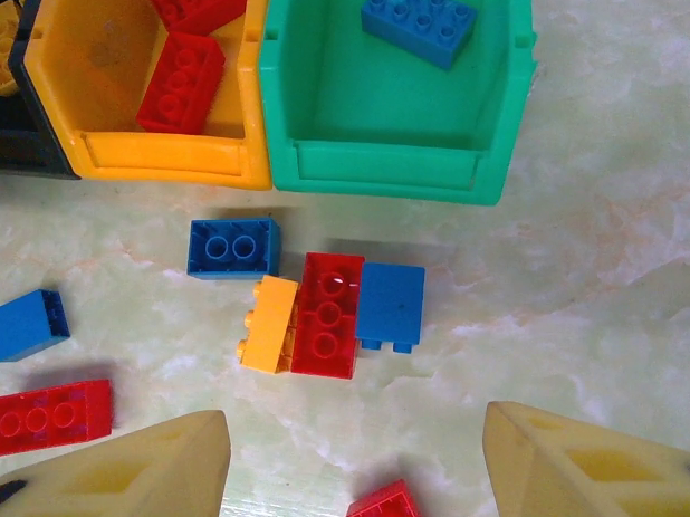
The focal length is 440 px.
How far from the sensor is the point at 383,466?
9.08 inches

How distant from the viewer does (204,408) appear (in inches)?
9.79

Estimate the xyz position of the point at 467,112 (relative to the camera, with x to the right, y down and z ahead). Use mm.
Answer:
(74, -89, 263)

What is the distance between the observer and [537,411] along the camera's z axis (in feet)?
0.272

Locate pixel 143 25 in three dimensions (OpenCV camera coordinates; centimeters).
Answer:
(-13.4, -15.5, 28.6)

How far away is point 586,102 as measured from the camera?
10.16 inches

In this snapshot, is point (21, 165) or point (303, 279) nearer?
point (303, 279)

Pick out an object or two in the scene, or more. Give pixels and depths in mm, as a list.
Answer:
- worktop [612,267]: 237 mm
- blue lego [419,24]: 257 mm
- orange bin [154,155]: 241 mm
- green bin [376,166]: 224 mm

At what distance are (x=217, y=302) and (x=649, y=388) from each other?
24.1cm

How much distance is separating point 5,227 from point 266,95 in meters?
0.216

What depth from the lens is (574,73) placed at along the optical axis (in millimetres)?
263

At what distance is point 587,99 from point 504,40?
9.5cm

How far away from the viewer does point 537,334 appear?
23.5 cm

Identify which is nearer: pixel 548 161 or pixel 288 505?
pixel 288 505

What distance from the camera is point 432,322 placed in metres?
0.243

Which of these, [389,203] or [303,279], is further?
[389,203]

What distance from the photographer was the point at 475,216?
0.253m

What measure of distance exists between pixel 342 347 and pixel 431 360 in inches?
2.03
